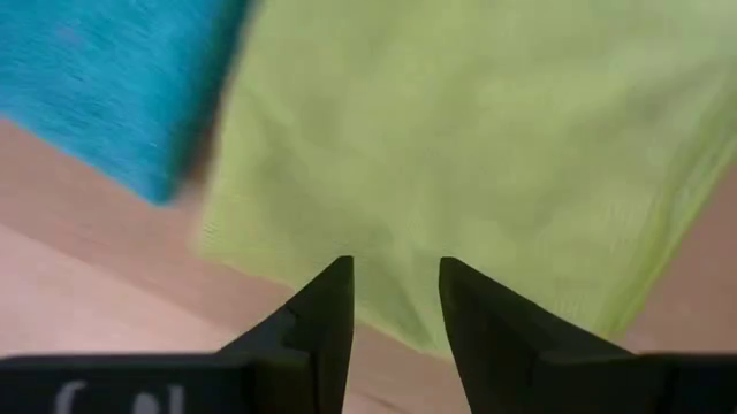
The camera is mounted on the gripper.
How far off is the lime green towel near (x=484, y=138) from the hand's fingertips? around 0.056 meters
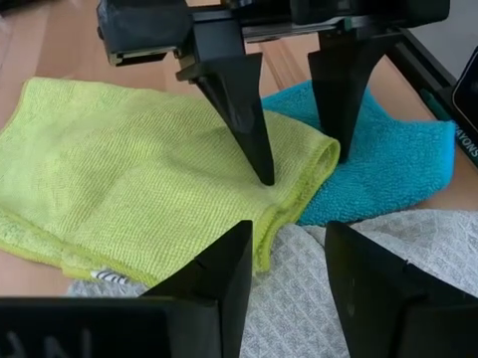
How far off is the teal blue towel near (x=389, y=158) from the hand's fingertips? around 0.110 meters
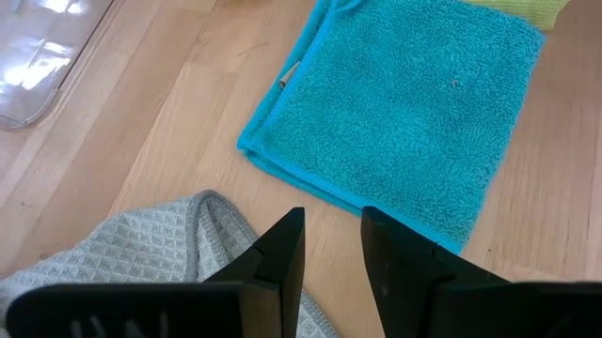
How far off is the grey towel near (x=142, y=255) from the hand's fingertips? around 0.122 meters
